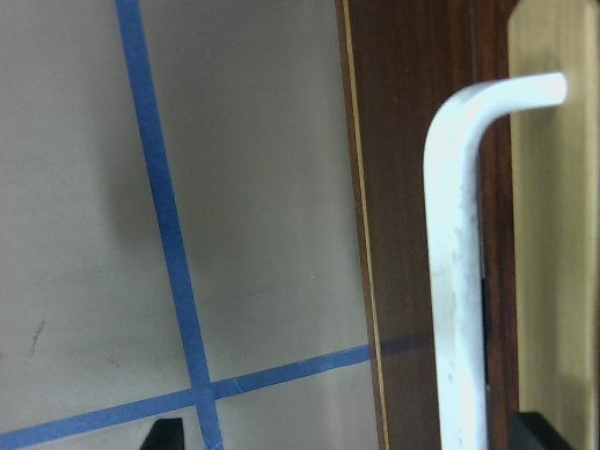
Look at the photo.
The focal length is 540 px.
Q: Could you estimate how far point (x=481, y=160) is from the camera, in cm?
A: 16.1 cm or so.
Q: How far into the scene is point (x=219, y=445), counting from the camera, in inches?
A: 11.4 in from the camera.
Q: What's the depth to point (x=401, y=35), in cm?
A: It's about 20.6 cm away.
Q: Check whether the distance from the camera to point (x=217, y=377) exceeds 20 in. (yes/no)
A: no
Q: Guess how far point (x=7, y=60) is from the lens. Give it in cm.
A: 23.3 cm.
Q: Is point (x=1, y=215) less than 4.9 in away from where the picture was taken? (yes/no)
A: no
